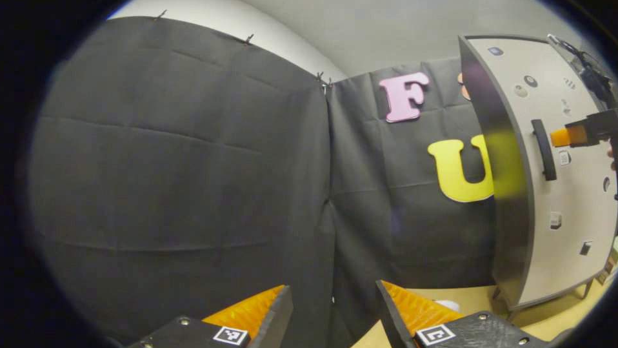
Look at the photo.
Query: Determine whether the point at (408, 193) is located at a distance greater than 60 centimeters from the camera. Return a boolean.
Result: true
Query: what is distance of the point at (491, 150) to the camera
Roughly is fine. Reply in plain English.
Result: The distance between the lens and the point at (491, 150) is 50 centimeters.
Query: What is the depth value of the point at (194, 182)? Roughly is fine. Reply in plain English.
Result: The range from the camera to the point at (194, 182) is 63 centimeters.
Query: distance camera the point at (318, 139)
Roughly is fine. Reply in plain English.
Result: The point at (318, 139) appears at a camera distance of 117 centimeters.
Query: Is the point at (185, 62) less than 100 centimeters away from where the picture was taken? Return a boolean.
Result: true
